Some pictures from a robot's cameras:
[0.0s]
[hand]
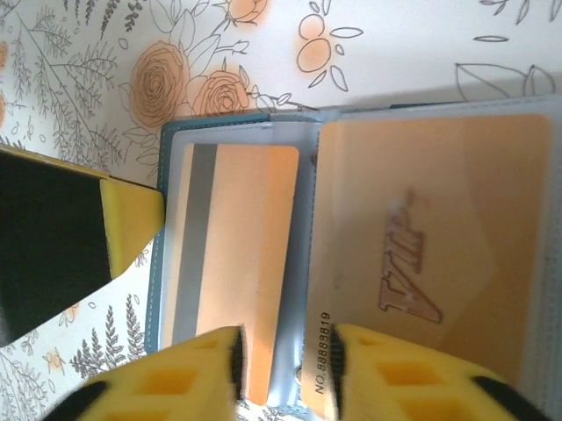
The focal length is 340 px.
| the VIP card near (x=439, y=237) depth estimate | 8 cm. |
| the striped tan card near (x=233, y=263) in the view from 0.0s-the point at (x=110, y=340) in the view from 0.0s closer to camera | The striped tan card near (x=233, y=263) in the view from 0.0s. |
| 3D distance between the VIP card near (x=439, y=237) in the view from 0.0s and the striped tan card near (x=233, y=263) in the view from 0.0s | 7 cm. |
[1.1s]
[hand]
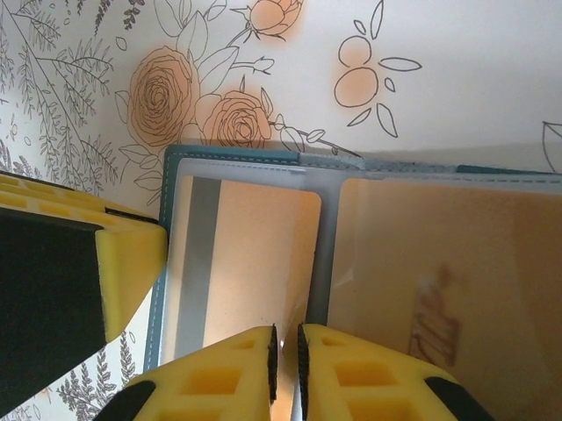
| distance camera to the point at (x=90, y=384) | 16 cm. |
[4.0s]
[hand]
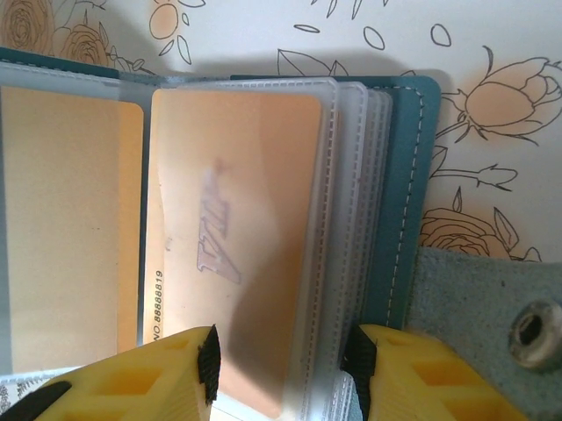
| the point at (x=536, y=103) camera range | 7 cm. |
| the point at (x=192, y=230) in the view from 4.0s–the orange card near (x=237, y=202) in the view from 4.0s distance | 2 cm. |
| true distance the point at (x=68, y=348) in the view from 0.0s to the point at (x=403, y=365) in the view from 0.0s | 20 cm. |
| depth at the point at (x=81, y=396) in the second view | 17 cm. |
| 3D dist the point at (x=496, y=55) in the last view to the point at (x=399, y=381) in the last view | 7 cm. |
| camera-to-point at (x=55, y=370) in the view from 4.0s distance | 11 cm. |
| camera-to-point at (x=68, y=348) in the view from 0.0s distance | 20 cm. |
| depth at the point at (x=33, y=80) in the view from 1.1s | 18 cm. |
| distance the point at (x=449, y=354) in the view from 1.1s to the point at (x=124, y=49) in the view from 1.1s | 16 cm. |
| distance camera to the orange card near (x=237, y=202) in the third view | 9 cm. |
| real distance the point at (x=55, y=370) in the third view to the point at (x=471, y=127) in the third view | 14 cm. |
